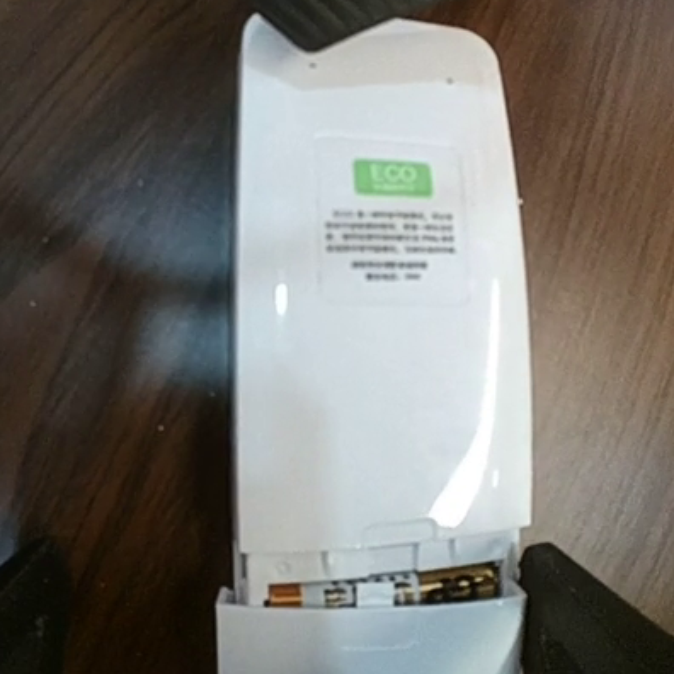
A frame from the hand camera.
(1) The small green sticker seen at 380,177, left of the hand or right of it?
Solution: Right
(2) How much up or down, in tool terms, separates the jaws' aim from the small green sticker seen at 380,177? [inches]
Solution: Up 2.5 inches
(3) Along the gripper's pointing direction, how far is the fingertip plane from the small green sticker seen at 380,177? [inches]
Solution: 1.4 inches
